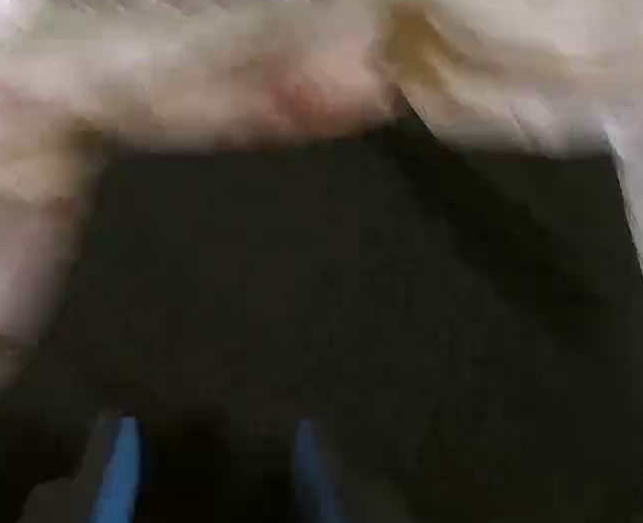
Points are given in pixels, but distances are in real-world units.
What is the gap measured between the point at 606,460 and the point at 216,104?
0.299 m

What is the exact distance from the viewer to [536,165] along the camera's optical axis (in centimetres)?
22.7

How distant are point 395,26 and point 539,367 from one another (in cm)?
28.4

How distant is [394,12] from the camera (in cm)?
39.1

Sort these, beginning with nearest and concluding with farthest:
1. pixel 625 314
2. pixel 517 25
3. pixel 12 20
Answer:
pixel 625 314 < pixel 517 25 < pixel 12 20

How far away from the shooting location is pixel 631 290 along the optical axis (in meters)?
0.181

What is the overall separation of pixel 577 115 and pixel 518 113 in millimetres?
30

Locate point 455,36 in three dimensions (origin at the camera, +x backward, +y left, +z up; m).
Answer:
(-0.365, -0.088, 0.139)

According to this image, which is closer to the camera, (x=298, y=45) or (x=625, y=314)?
(x=625, y=314)

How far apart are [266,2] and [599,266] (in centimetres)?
40.7

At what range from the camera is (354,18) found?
0.399 metres

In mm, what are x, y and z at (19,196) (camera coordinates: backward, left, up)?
(-334, 178, 40)

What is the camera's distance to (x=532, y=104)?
292 mm

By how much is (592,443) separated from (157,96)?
0.346 m

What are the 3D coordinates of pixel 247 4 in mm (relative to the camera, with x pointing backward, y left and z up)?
(-508, 59, 226)

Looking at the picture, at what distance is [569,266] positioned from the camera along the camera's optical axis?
18.8cm

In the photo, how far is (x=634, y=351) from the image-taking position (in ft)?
0.538

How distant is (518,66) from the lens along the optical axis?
0.326 meters

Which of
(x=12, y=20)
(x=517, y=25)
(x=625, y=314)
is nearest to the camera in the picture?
(x=625, y=314)

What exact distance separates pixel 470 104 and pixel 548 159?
8.5 centimetres

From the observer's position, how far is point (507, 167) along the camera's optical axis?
226 mm

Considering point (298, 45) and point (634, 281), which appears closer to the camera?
point (634, 281)
